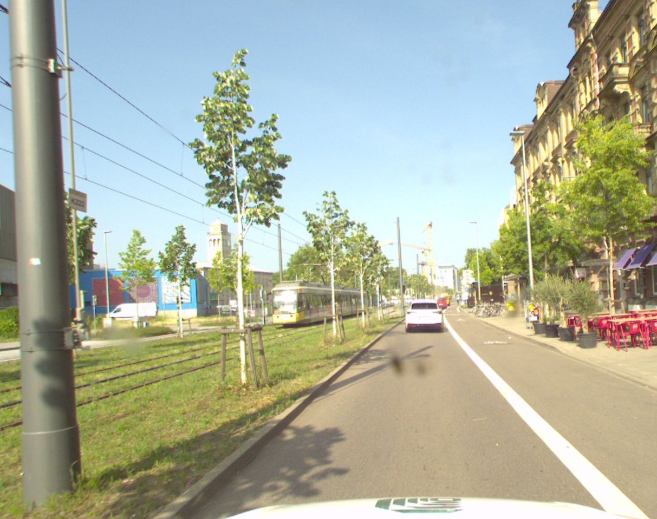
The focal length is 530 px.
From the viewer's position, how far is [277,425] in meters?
6.27

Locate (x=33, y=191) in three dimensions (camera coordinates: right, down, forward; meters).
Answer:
(-2.16, -0.49, 4.42)

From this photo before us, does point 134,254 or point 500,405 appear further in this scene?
point 134,254

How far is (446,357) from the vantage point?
44.3ft

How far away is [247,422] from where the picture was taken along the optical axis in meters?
6.60

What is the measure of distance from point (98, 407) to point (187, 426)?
125 inches

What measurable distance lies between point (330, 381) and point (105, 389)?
4.62m

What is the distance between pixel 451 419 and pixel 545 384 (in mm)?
3090

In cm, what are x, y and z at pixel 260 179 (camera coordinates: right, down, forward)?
(-106, -132, 942)

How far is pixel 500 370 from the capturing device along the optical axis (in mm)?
10632

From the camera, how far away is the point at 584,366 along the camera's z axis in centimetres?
1058

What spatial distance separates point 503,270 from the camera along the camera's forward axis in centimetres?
3437

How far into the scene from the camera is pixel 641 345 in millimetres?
12034

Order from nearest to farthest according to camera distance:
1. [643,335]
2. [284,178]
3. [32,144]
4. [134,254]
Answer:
1. [32,144]
2. [284,178]
3. [643,335]
4. [134,254]

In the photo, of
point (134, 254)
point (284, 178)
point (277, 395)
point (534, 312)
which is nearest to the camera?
point (277, 395)

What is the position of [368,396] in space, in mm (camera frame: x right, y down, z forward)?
(683, 2178, 8317)

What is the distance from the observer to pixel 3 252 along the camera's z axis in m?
69.5

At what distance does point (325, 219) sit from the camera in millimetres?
18982

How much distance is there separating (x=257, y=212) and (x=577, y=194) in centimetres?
1429

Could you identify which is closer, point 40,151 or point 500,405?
point 40,151

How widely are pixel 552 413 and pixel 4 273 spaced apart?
75.0 m

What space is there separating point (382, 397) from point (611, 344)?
8386 mm

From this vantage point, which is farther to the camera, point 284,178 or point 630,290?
point 630,290
